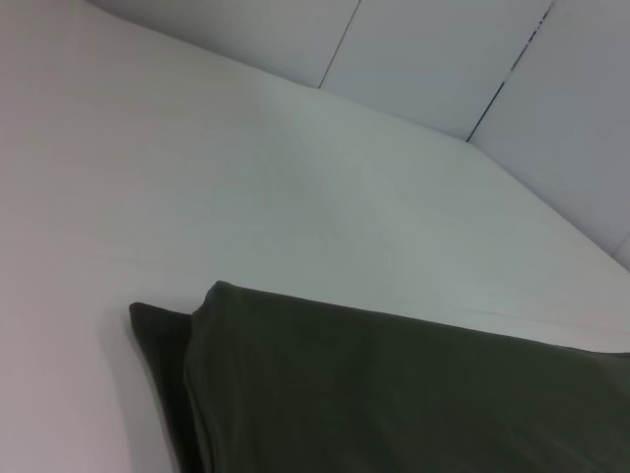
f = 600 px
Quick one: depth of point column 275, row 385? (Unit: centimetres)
30.4 centimetres
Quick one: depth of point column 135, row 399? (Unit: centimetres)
28.2 centimetres
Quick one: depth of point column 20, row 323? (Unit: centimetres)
29.0 centimetres
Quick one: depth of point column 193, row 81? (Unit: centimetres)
73.6 centimetres
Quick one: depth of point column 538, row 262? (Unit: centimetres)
75.9 centimetres
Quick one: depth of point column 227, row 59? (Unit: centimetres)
89.8 centimetres
